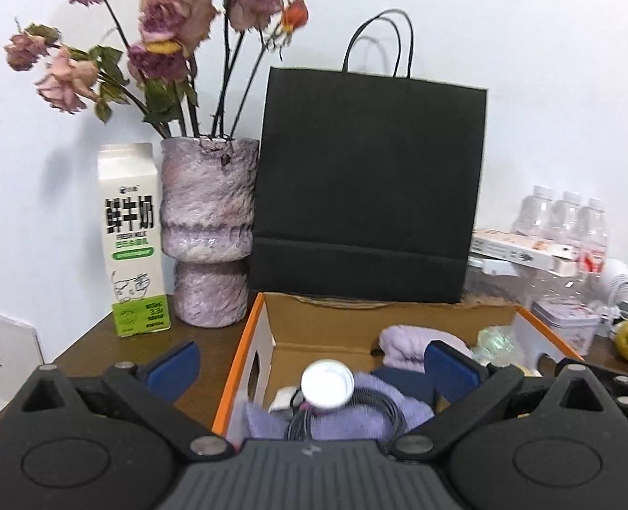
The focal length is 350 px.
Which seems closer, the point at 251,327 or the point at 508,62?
the point at 251,327

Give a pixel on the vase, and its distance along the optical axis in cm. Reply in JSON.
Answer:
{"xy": [208, 226], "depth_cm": 39.2}

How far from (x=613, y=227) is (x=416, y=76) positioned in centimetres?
46.3

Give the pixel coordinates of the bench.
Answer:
(205, 346)

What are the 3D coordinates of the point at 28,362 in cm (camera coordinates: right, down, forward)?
(-72.6, 27.3, 64.2)

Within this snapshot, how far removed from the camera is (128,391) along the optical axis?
7.5 centimetres

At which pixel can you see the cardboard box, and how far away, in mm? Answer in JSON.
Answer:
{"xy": [246, 353], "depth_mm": 277}

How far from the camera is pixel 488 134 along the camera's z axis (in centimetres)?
46.3

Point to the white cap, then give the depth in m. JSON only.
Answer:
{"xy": [327, 384], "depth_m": 0.262}

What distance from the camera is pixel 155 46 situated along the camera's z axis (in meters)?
0.261

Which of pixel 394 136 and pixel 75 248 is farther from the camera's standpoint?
pixel 75 248

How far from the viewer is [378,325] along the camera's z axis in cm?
40.6

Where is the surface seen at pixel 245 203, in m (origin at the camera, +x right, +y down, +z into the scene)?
(-0.083, -0.062, 0.415)

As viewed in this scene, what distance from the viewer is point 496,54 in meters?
0.425

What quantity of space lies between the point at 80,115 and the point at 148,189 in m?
0.307

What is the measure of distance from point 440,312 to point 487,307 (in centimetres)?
6.5

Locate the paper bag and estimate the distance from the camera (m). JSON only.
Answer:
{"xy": [368, 188], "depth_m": 0.387}

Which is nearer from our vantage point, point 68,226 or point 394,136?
point 394,136

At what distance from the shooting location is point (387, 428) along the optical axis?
239 millimetres

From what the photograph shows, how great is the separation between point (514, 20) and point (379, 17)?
0.230 m

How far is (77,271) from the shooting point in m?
0.569

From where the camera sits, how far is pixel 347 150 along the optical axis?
0.379 metres
